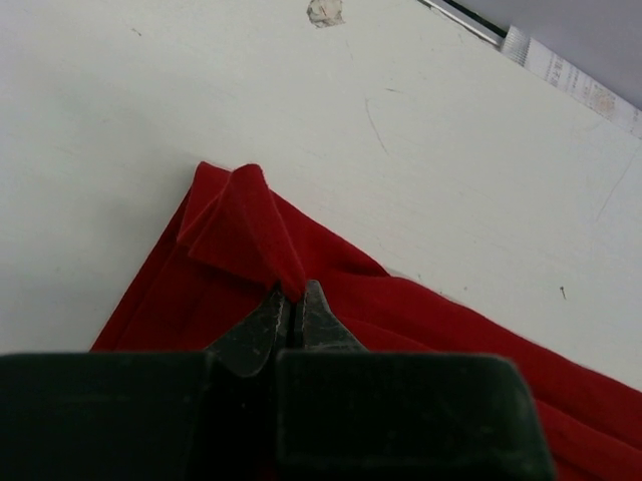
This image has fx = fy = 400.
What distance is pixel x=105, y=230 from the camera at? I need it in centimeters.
20.3 cm, roughly.
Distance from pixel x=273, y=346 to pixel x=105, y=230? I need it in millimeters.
~157 mm
